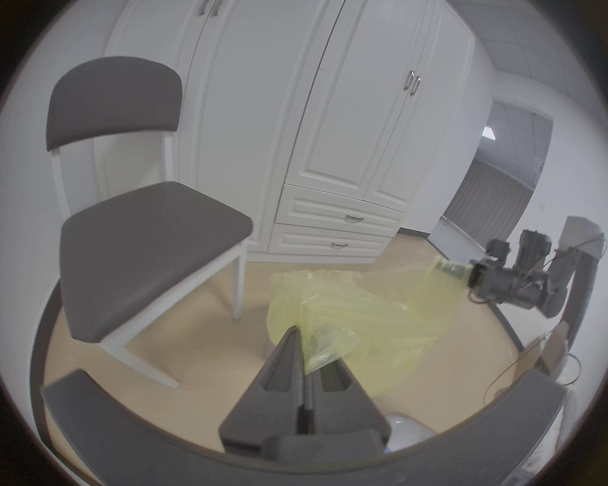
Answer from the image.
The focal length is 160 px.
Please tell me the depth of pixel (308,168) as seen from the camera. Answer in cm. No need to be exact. around 61 centimetres
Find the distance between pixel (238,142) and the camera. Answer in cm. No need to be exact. around 48 centimetres
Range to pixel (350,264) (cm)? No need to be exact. around 109 centimetres
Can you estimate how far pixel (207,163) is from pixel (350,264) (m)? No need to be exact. around 0.98 metres
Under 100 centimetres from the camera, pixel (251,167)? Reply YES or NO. YES
